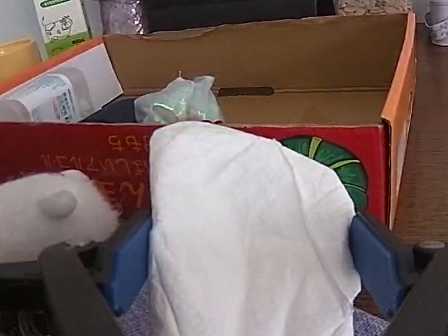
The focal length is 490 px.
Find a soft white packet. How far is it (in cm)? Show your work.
Pixel: (248, 223)
Opposite edges: (150, 238), (348, 238)
Span in the image = 348 − 150 = 198 px
True span ≈ 5.4 cm
Distance = focal length × true span ÷ span in the image = 490 × 5.4 ÷ 198 = 13.4 cm
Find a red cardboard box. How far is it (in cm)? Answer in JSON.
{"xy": [45, 157], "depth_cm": 28.6}
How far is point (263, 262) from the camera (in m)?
0.13
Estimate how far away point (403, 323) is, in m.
0.07
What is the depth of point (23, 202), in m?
0.19
